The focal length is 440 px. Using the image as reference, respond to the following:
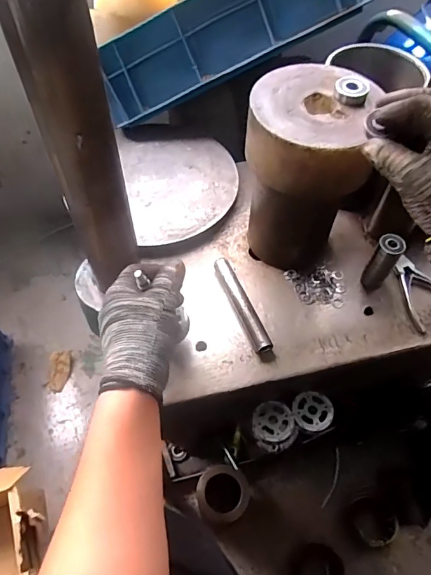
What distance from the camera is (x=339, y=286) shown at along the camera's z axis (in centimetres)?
59.2

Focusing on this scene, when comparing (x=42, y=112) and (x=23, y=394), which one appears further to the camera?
(x=23, y=394)

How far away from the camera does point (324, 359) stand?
1.752 feet

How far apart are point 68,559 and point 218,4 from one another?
0.689 meters

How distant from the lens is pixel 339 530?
2.621 feet

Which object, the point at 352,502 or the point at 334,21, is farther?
the point at 352,502

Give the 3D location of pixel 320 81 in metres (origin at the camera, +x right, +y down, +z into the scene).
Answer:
(0.116, -0.227, 0.484)

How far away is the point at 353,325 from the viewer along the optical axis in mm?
560

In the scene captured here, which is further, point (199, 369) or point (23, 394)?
point (23, 394)

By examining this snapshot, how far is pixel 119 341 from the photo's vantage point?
1.278 ft

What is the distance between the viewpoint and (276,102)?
1.515ft

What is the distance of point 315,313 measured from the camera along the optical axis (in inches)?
22.49

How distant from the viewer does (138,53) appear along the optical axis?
656mm

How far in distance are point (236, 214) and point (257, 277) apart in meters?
0.119

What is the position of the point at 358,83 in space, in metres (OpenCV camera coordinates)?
(0.151, -0.214, 0.460)

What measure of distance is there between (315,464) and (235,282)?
1.578 ft

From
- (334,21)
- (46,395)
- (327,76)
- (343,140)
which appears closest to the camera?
(343,140)

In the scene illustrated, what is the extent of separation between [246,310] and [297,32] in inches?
17.04

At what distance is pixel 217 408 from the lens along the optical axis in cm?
88.1

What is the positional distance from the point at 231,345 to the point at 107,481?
0.808ft

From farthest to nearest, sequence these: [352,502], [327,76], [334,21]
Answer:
[352,502]
[334,21]
[327,76]

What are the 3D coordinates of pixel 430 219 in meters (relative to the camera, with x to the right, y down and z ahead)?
(0.173, -0.055, 0.353)

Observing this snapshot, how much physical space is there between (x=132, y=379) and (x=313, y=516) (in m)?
0.618
